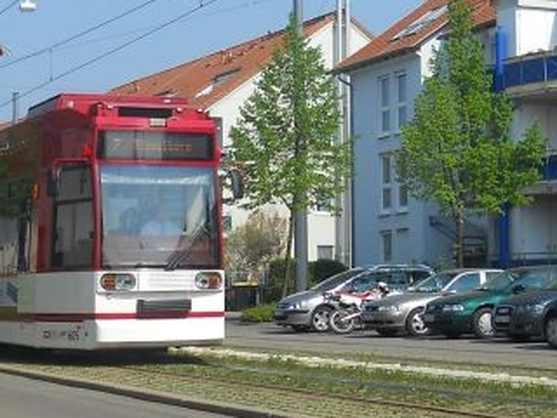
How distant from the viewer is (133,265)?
19.2 meters

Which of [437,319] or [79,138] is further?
[437,319]

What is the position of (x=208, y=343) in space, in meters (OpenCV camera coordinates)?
(-1.03, 1.98, 20.08)

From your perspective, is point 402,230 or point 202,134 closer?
point 202,134

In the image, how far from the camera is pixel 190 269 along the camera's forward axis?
1962cm

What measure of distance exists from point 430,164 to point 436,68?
12.0 feet

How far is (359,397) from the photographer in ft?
48.8

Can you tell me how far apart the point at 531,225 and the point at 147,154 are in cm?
2753

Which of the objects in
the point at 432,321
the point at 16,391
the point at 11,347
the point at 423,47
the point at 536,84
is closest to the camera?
the point at 16,391

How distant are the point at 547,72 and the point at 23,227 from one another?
2519cm

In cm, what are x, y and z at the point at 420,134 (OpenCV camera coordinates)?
(434, -226, 4170)

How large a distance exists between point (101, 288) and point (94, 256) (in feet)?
1.46

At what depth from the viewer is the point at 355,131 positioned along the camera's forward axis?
56471 mm

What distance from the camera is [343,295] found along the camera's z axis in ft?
120

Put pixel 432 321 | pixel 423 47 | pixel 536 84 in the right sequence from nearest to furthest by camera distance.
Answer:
pixel 432 321
pixel 536 84
pixel 423 47

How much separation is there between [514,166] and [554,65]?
335 cm

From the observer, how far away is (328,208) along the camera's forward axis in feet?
153

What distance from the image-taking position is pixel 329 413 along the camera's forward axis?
13.3 m

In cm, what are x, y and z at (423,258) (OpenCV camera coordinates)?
(543, 185, 5098)

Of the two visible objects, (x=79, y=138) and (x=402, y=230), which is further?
(x=402, y=230)

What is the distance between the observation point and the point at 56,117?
19.9 m

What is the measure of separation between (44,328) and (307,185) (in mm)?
24740

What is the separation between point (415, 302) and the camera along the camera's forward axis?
33.1 m
